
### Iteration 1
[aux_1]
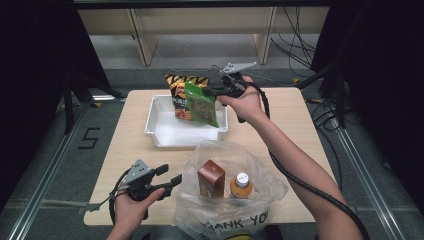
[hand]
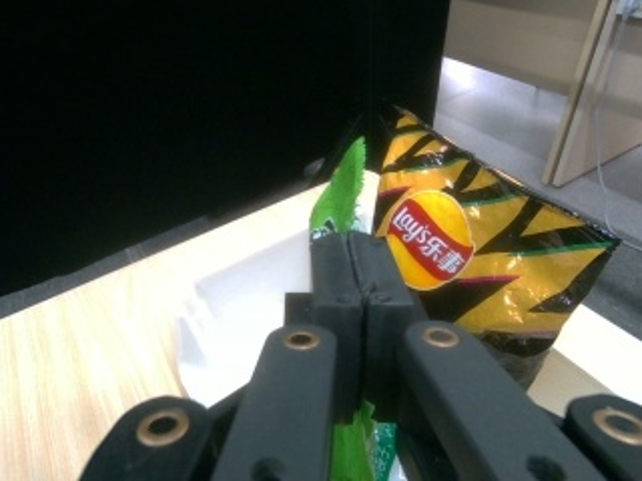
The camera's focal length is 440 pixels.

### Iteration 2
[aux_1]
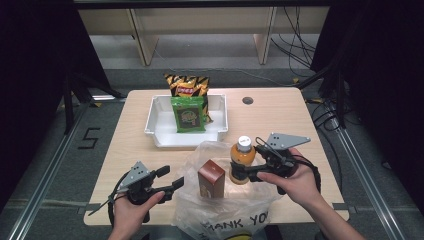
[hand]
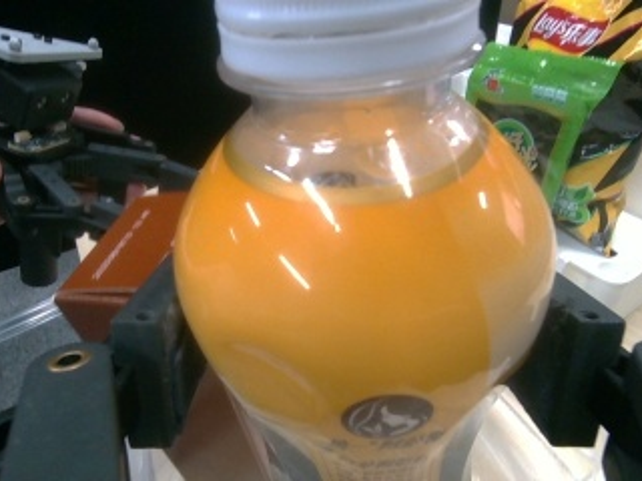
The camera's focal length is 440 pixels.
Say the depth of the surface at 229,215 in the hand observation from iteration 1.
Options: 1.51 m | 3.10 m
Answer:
1.51 m
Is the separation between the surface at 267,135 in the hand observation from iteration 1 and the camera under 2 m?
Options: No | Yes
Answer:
Yes
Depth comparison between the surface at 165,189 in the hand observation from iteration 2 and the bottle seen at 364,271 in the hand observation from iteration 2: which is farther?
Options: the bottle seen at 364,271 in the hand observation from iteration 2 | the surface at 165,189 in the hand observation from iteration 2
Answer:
the surface at 165,189 in the hand observation from iteration 2
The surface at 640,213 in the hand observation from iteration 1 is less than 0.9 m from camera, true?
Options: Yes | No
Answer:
No
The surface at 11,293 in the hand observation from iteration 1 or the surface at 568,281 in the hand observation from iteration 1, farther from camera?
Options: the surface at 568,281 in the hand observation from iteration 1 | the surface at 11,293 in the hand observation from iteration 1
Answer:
the surface at 11,293 in the hand observation from iteration 1
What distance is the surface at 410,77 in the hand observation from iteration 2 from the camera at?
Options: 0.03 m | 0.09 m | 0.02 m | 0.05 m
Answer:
0.05 m
